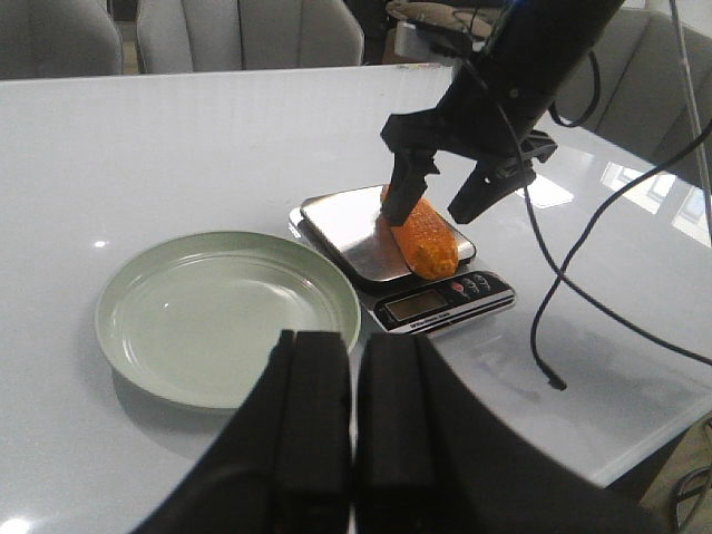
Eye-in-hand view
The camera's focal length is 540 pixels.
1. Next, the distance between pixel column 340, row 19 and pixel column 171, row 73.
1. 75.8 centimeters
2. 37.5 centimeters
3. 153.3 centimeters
2
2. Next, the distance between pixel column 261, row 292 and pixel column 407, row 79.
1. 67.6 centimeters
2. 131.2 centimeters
1
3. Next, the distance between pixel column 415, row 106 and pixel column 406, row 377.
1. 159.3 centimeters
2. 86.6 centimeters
2
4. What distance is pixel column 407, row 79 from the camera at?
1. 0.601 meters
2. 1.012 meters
2
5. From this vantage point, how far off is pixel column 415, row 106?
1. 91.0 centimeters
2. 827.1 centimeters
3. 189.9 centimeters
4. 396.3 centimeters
1
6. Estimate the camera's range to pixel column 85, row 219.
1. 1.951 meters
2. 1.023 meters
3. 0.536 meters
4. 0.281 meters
3
